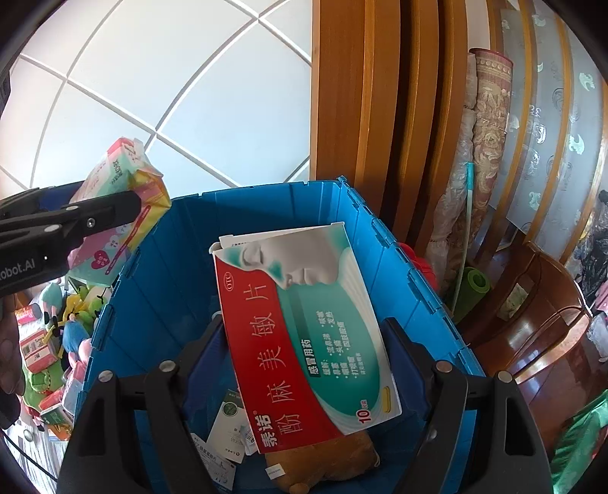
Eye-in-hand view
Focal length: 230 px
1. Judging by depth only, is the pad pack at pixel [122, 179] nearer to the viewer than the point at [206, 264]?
Yes.
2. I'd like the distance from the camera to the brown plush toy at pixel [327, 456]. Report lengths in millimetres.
I'd say 257 mm.
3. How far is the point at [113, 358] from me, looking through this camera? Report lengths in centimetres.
The depth is 18.7 cm.
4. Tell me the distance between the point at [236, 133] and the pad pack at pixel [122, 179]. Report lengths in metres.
I get 0.574 m.
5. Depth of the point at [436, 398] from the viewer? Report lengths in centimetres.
Approximately 5.9 cm.
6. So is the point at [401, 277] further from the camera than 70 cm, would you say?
No.
